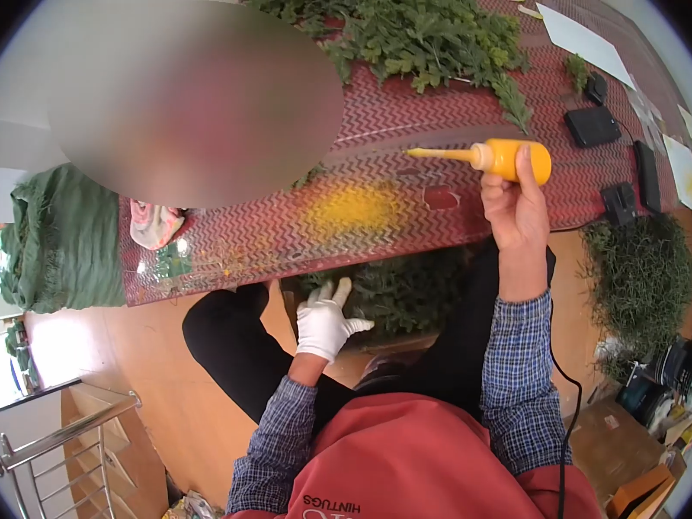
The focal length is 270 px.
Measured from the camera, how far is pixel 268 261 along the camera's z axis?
43.5 cm

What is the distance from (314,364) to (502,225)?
312 mm

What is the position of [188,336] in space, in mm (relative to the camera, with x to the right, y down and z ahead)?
(-276, 131, 391)

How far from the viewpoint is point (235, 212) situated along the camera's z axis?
0.451 metres

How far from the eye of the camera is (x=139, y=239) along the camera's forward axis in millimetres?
511

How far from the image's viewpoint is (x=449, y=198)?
379 mm

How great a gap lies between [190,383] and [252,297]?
0.803 metres

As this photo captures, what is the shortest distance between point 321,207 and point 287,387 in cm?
28.4

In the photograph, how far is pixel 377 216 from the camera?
0.402 m

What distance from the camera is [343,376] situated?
2.431 feet

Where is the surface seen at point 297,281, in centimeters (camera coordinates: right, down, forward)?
(-13.0, 5.8, 70.0)

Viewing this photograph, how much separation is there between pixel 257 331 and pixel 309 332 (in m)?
0.147

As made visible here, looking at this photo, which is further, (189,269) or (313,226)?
(189,269)

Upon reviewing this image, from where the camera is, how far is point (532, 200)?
0.220m

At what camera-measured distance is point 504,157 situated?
9.18 inches

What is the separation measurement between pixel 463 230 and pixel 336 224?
197 millimetres

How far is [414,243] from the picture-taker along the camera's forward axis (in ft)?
1.287

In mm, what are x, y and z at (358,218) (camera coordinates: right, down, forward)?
(20, -64, 408)

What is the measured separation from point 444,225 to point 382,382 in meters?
0.371
